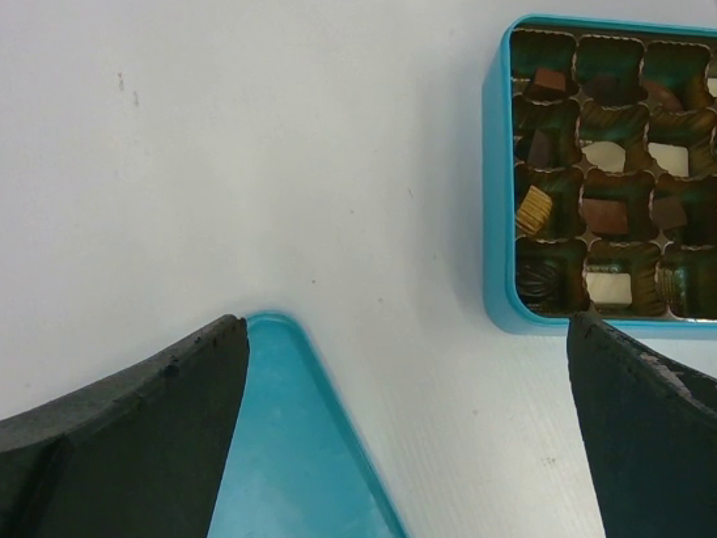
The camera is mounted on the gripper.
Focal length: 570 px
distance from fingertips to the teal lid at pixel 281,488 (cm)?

20.9

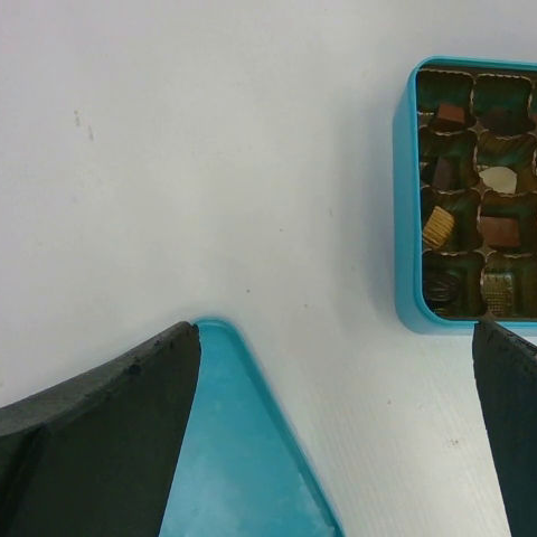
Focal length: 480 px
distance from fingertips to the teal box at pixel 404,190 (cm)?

20.1

